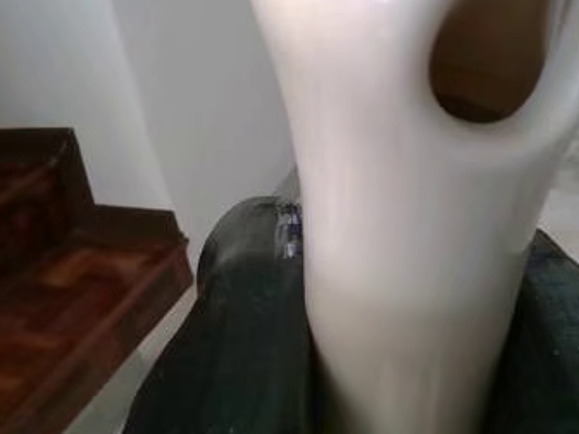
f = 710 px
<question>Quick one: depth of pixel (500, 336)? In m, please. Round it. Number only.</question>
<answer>0.07</answer>
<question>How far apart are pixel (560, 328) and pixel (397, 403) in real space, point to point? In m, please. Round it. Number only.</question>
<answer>0.02</answer>
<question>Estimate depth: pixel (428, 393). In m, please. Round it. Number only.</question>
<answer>0.07</answer>
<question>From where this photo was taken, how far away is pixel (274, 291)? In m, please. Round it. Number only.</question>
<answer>0.07</answer>
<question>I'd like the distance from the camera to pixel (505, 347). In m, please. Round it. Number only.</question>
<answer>0.07</answer>
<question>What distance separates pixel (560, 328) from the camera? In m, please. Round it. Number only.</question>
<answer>0.07</answer>
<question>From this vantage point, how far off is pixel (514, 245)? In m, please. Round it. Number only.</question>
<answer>0.06</answer>
